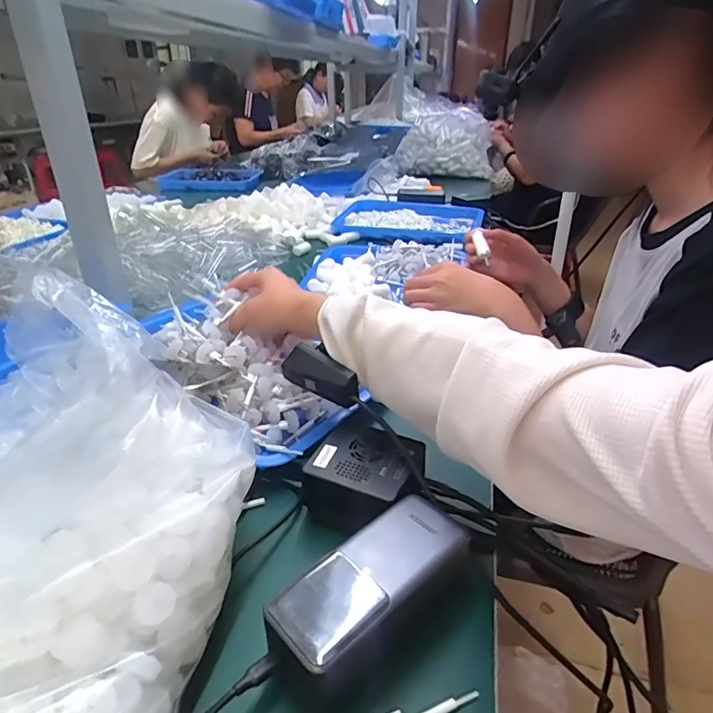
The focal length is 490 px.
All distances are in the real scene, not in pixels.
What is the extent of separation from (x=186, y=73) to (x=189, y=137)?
25.9 centimetres

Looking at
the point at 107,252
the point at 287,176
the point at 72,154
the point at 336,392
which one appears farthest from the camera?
the point at 287,176

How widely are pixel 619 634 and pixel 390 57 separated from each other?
2106mm

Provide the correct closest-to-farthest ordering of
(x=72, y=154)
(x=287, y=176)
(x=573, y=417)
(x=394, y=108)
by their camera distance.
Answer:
(x=573, y=417)
(x=72, y=154)
(x=287, y=176)
(x=394, y=108)

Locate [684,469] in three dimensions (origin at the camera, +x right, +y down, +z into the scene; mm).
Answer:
(133, 46, 199)

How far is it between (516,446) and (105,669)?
23.5 centimetres

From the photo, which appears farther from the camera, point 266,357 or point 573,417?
point 266,357

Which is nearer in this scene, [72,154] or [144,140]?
[72,154]

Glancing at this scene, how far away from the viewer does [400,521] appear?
32.1cm

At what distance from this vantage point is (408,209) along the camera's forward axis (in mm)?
1271

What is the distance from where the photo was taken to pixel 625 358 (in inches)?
10.22

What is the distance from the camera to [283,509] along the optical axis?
1.325 feet

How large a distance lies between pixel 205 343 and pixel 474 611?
324 mm

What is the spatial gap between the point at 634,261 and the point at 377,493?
19.83 inches

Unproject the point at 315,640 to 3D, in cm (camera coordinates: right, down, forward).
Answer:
(-2.1, 14.7, 25.3)

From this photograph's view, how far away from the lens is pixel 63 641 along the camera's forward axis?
0.759ft

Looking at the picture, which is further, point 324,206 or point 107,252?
point 324,206

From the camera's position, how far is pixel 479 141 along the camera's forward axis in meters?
1.980

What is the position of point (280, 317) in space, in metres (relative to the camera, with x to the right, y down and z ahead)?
(-0.075, -0.038, 0.483)

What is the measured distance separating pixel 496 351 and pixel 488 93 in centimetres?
42.9

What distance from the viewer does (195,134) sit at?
1.983 meters

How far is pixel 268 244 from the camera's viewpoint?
3.070ft

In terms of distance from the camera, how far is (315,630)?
0.258 m
